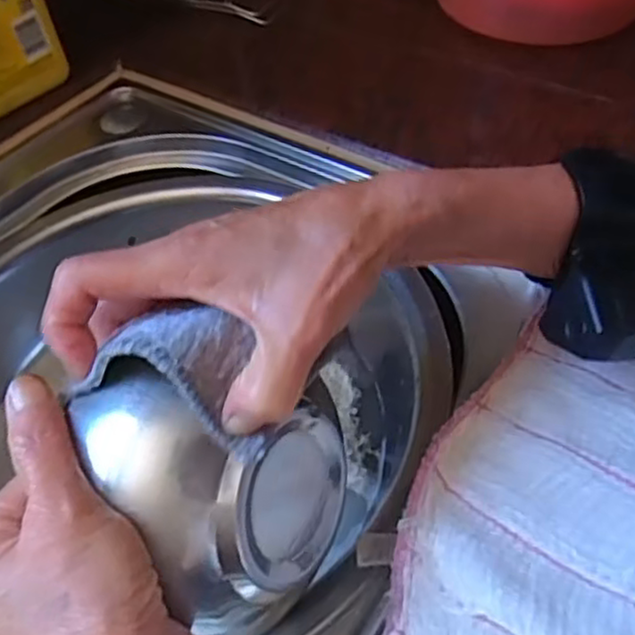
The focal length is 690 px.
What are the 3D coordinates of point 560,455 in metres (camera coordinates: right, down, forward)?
(0.106, 0.057, 0.308)

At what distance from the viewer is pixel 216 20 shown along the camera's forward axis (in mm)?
581

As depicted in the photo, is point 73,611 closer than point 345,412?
Yes

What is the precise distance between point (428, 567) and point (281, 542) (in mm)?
73

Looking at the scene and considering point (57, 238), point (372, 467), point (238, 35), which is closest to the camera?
point (372, 467)

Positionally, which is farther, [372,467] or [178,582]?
[372,467]

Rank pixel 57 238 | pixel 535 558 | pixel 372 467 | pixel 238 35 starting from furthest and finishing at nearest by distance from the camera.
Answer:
pixel 238 35 > pixel 57 238 > pixel 372 467 > pixel 535 558

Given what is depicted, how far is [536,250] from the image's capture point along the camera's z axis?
0.939 feet

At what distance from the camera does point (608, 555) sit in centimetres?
27.9

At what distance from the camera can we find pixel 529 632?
26.1 centimetres

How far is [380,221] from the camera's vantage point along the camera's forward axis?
0.816ft

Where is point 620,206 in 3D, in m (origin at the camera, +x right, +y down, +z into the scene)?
(0.127, -0.048, 0.280)

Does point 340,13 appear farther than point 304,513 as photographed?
Yes

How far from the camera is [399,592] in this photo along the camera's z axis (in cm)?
28.2

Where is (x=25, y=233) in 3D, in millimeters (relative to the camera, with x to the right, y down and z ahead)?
(-202, -62, 482)

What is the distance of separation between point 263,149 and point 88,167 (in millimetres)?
132

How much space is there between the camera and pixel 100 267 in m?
0.246

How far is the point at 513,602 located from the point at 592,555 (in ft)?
0.129

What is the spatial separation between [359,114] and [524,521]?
0.312 metres

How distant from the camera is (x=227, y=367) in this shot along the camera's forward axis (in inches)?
9.90

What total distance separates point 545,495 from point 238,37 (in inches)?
17.71

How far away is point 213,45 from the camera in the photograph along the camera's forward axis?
1.845ft

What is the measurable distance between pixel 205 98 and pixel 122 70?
0.298ft
